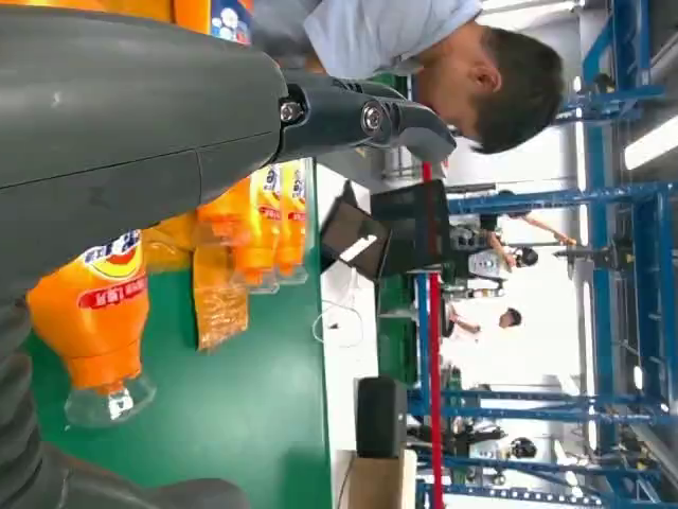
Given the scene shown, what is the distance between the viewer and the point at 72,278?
0.280m

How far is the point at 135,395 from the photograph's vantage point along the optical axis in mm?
326

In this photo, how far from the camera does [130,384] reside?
323 millimetres

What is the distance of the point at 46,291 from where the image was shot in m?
0.275

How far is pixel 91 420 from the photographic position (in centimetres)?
31.4

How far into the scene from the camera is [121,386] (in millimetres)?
317
